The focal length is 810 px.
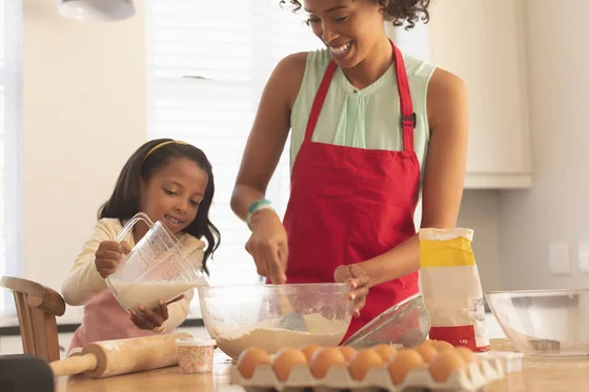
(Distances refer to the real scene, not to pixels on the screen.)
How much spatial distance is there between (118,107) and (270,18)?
2.56 feet

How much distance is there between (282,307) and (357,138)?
1.97 feet

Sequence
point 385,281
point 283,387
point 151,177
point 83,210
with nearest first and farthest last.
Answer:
point 283,387 → point 385,281 → point 151,177 → point 83,210

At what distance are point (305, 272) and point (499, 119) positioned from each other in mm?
1778

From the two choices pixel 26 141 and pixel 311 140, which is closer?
pixel 311 140

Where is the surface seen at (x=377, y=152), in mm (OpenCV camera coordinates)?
(158, -82, 1551)

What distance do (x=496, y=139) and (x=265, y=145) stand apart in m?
1.69

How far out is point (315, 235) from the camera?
5.16ft

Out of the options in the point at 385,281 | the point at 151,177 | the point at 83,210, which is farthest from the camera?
the point at 83,210

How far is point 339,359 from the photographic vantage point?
0.76 m

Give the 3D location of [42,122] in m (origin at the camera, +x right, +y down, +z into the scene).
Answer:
(-0.93, -0.27, 3.01)

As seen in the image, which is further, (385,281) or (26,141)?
(26,141)

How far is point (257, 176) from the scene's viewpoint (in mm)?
1625

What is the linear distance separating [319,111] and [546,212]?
1.71 m

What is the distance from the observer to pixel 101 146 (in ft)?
9.96

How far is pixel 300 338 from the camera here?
1.04 meters

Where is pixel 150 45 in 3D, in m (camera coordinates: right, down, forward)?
(-0.57, -0.60, 3.22)

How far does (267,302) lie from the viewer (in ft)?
3.46

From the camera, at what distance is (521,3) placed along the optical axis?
3186 mm

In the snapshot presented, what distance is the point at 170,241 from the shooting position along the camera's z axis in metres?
1.30

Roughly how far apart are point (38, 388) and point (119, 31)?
2474 millimetres

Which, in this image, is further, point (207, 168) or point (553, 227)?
point (553, 227)

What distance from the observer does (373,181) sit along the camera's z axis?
1.54 m
